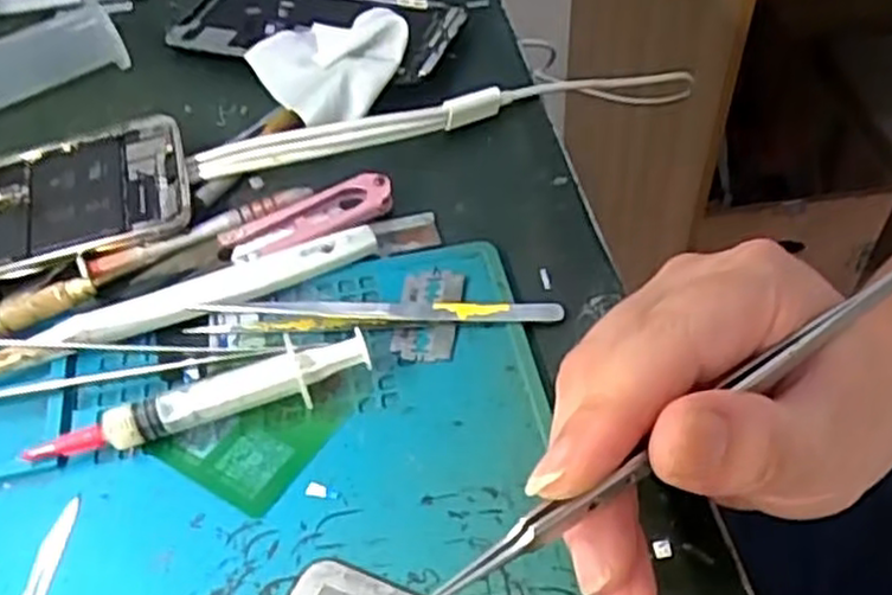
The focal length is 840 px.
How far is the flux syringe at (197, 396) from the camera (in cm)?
27.8
